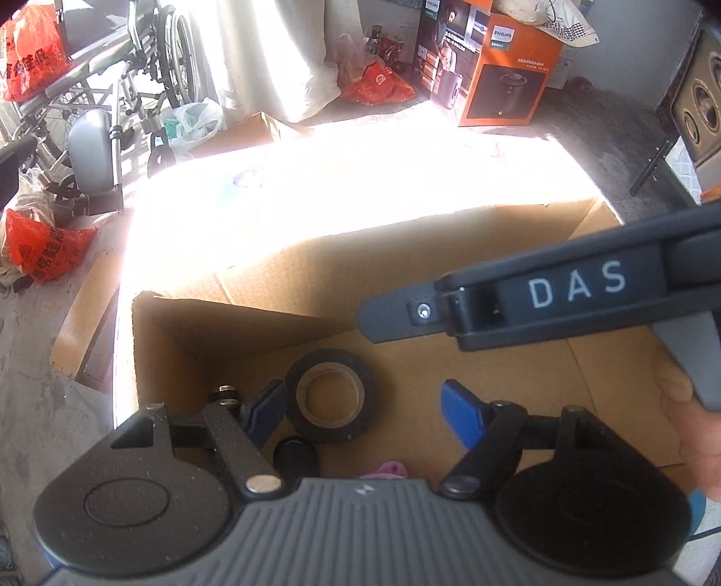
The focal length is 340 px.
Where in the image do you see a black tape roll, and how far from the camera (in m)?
(331,395), 0.234 m

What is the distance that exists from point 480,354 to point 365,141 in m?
0.281

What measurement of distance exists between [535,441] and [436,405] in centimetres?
15.6

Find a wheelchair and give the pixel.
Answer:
[113,90]

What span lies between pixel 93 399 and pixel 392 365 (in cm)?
83.4

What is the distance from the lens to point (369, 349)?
250mm

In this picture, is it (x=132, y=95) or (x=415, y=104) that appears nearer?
(x=132, y=95)

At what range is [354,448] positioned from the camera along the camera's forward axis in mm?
217

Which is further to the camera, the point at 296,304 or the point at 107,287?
the point at 107,287

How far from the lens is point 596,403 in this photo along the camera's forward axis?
239mm

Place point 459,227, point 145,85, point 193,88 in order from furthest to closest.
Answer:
point 193,88 > point 145,85 > point 459,227

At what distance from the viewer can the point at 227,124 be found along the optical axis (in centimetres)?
95.0

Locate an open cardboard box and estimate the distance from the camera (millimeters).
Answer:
[189, 325], 181 millimeters

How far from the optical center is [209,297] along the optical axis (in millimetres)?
170

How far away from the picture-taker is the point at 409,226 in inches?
6.75

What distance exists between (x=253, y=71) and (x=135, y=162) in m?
0.605

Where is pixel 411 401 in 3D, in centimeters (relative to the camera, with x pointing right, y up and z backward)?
(3.5, -6.7, -23.5)

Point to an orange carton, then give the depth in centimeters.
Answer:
[500,77], 100.8 centimeters

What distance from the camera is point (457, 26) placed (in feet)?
2.994

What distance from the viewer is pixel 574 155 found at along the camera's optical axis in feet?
4.093

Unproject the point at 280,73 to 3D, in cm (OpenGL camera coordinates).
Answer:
(-27.1, 77.2, -88.8)
